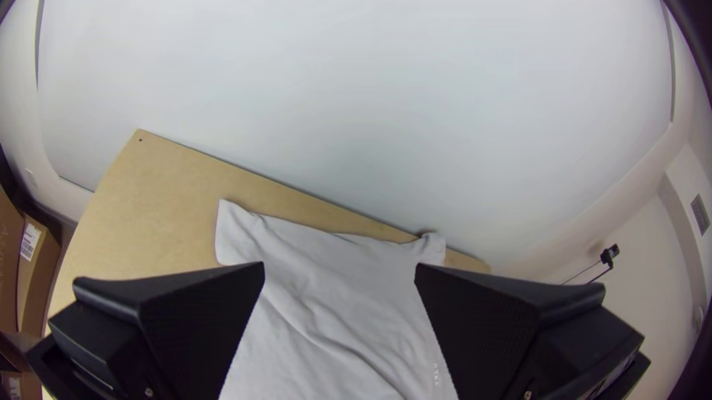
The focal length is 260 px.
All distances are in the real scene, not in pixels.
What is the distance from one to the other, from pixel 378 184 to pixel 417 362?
414 mm

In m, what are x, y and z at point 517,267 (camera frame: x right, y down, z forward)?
(0.979, 0.355, 1.137)

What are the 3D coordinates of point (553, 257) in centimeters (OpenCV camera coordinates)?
(129.3, 33.1, 112.2)

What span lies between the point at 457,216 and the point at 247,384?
0.665 meters

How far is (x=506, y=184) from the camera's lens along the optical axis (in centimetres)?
58.1

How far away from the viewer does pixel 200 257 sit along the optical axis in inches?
13.89

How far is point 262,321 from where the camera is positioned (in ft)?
1.153

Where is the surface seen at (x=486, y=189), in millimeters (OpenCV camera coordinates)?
(385, -36, 594)

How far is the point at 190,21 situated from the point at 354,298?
557 mm

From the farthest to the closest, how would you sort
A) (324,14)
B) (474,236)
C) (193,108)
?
1. (474,236)
2. (193,108)
3. (324,14)

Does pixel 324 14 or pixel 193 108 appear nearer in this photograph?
pixel 324 14

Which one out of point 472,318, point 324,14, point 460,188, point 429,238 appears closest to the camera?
point 472,318

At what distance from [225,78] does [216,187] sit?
0.197 metres

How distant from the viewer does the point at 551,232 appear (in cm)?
84.0

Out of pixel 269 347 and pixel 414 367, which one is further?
pixel 414 367

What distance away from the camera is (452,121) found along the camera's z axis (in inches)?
17.06

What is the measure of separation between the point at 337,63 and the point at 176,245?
373 millimetres

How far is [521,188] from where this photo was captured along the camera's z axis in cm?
59.2

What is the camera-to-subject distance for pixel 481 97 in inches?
15.16

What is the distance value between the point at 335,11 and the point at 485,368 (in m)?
0.386

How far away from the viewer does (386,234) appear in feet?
2.076

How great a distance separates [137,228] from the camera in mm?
307

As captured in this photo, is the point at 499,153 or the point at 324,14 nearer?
the point at 324,14
